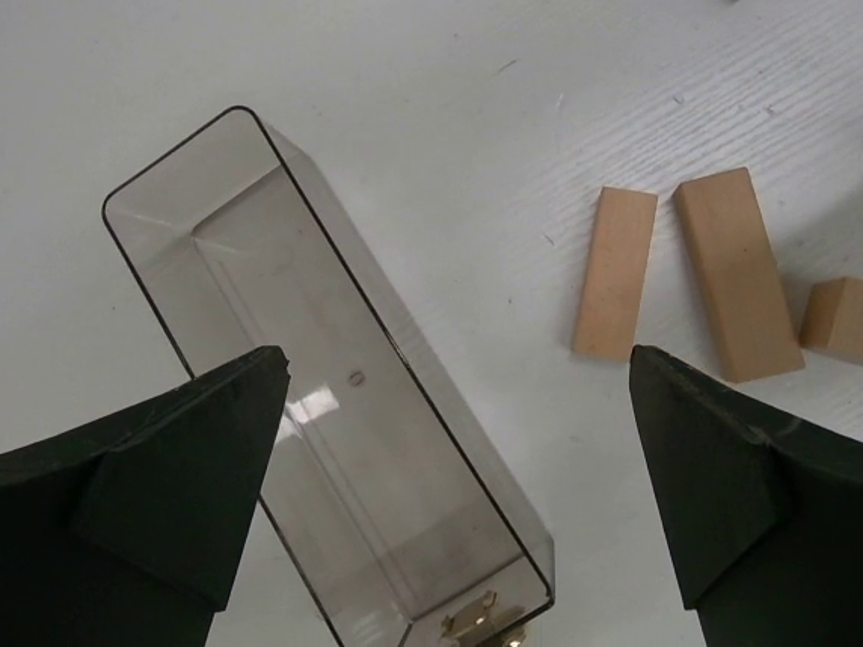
(1) Seen from the camera, is the motion left or right when the hand shifts sideways from where the narrow wood block at (729, 246) is to where the small block at (859, 321) is?
Solution: right
(2) If this photo were flipped top-to-bottom, which side of the small block at (859, 321) would the narrow wood block at (729, 246) be on: left or right?
Solution: left
